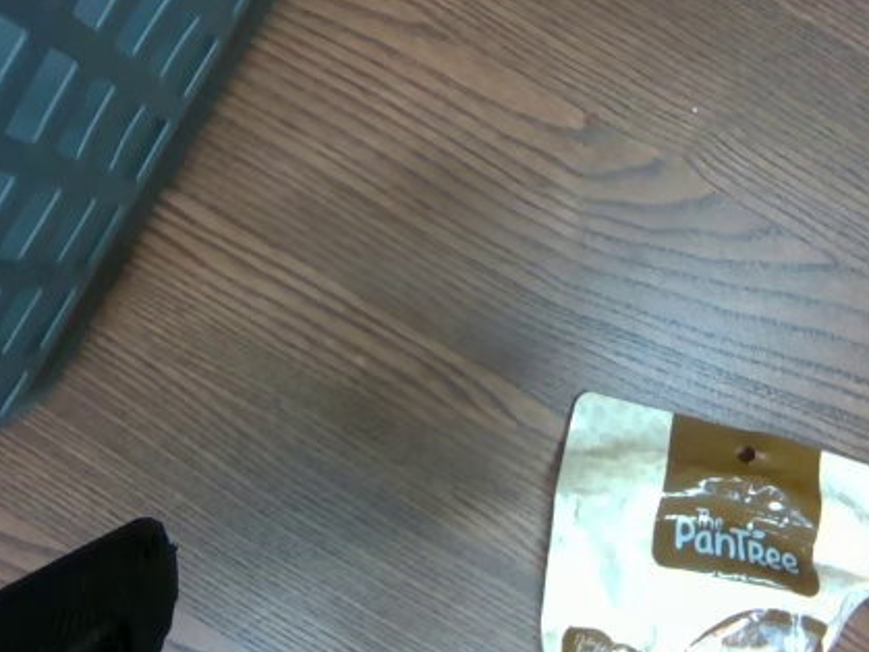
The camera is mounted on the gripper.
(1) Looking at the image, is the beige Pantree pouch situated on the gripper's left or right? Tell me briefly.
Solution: For the beige Pantree pouch, it's right.
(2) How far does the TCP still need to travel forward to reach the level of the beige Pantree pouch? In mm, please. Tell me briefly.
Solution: 144 mm in the pointing direction.
